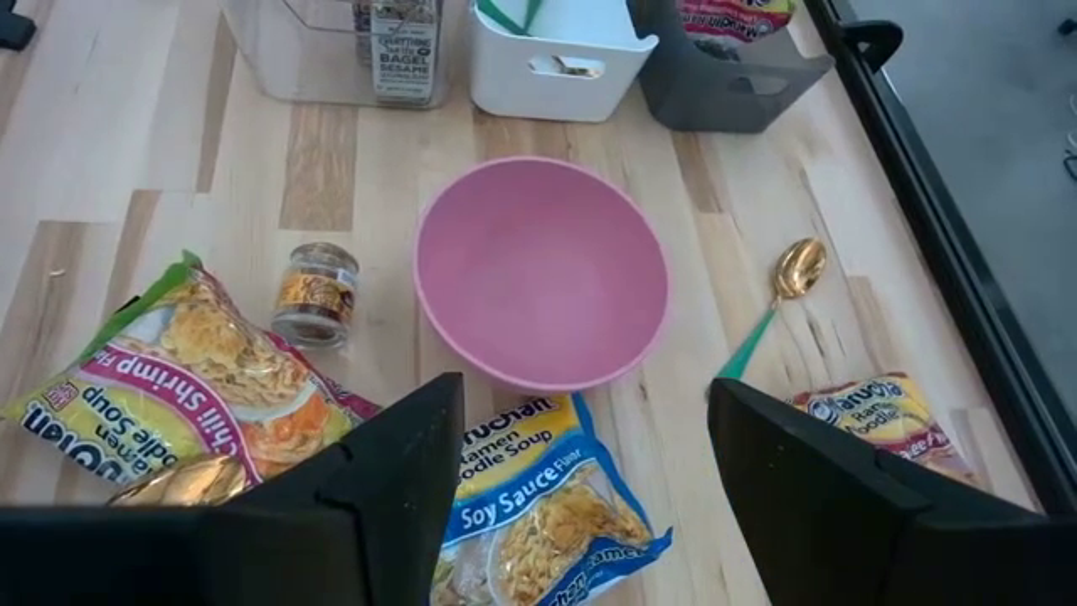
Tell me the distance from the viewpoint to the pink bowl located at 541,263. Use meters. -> 0.371 meters.
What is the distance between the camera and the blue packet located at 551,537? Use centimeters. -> 26.9 centimeters.
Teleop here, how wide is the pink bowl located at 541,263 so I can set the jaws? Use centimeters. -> 14.6 centimeters.
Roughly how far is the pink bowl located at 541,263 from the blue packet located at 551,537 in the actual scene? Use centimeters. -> 17.6 centimeters.
